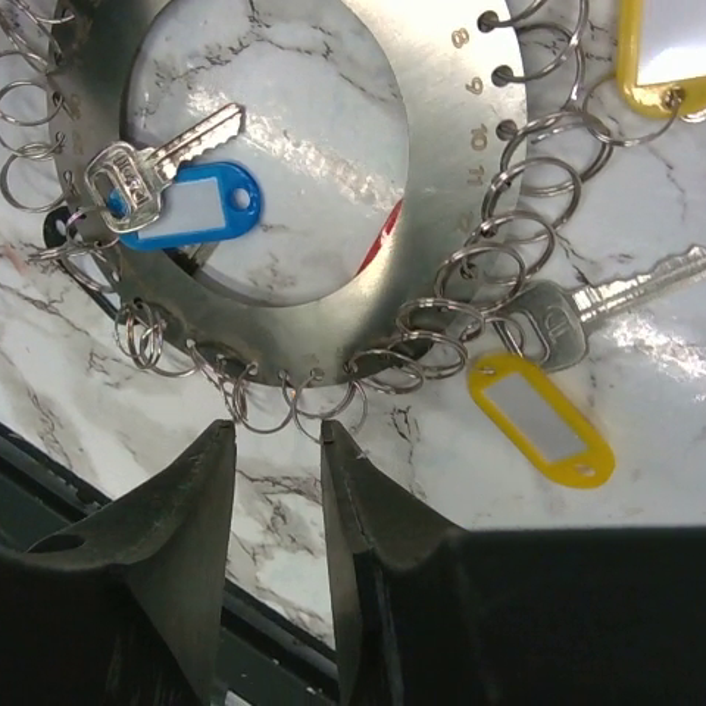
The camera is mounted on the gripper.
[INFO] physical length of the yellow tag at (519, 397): 50 millimetres.
